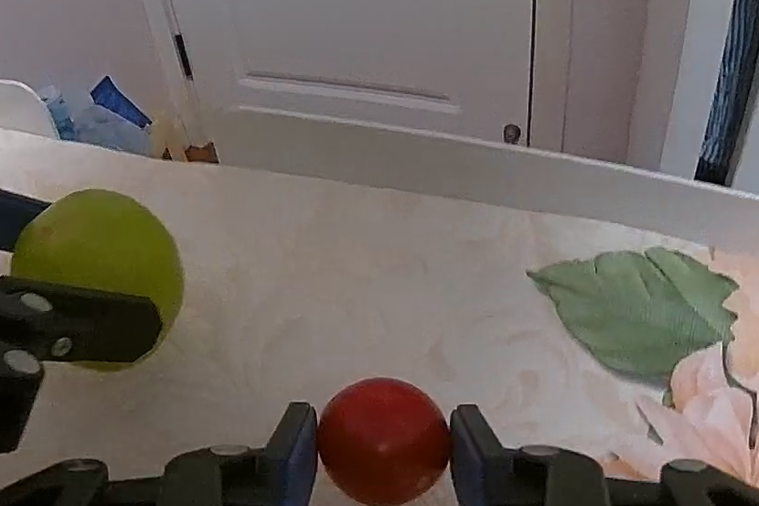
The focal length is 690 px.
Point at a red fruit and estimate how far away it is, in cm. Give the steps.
Position in the image: (386, 443)
Endpoints: (347, 386), (420, 496)
Size in the image = √((420 - 347)² + (496 - 386)²) = 132 px
Real size ≈ 2.8 cm
Distance from the camera = focal length · real size / size in the image = 690 · 2.8 / 132 = 14.6 cm
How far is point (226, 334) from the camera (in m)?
0.227
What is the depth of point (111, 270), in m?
0.175
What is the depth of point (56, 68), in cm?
116.5
